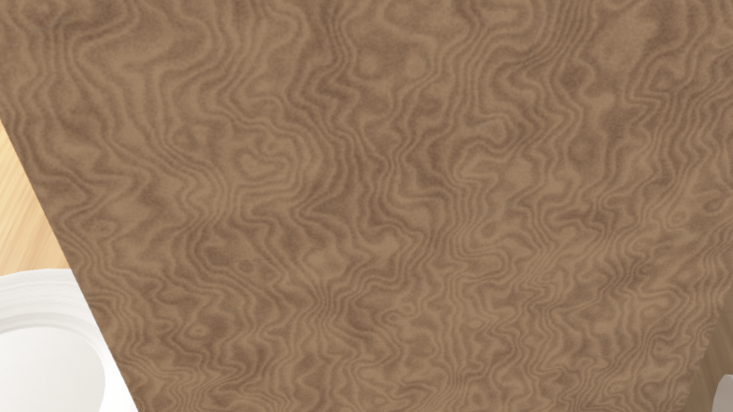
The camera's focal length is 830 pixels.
Tell me the distance from the camera to the surface at column 518, row 247. (in centimetres) A rough figure will do. Answer in a sentence.
=> The surface at column 518, row 247 is at a depth of 34 centimetres.
How far away does the surface at column 448, row 203 sit from the point where this was shot? (in centimetres) A rough figure will do. Answer in a sentence.
=> The surface at column 448, row 203 sits 31 centimetres from the camera.
For this image, determine the depth of the surface at column 492, row 356. (in centimetres) A rough figure will do. Answer in a sentence.
=> The distance between the camera and the surface at column 492, row 356 comes out to 39 centimetres.
distance from camera to the surface at column 6, row 224? (in centimetres) A rough figure will do. Answer in a sentence.
=> The surface at column 6, row 224 has a depth from the camera of 80 centimetres.
How far into the scene is the surface at column 635, row 325, counting from the camera? (in centimetres) A rough figure will do. Answer in a sentence.
=> From where the picture was taken, the surface at column 635, row 325 is about 39 centimetres away.
please estimate depth for the surface at column 36, row 331
(in centimetres) A rough figure will do. Answer in a sentence.
=> Looking through the camera, the surface at column 36, row 331 is about 70 centimetres away.
camera to the surface at column 174, row 56 distance pls
(in centimetres) A rough figure will do. Answer in a sentence.
=> The surface at column 174, row 56 is at a depth of 25 centimetres.
